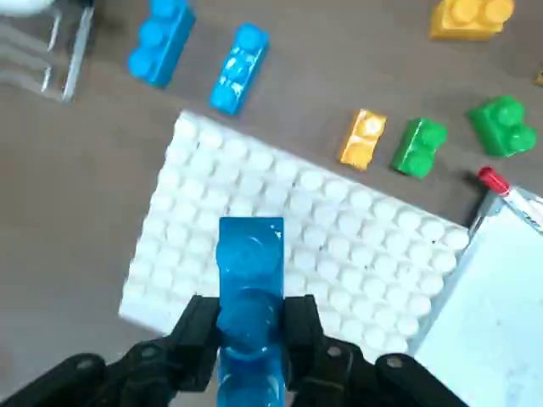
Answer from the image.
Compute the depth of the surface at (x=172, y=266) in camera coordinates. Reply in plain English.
The surface at (x=172, y=266) is at a depth of 16.6 in.

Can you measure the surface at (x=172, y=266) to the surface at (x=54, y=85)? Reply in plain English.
Between the surface at (x=172, y=266) and the surface at (x=54, y=85), the distance is 10.7 in.

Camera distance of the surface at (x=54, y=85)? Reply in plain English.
The surface at (x=54, y=85) appears at a camera distance of 16.1 in.

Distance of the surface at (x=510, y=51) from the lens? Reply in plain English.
The estimated depth of the surface at (x=510, y=51) from the camera is 14.9 in.

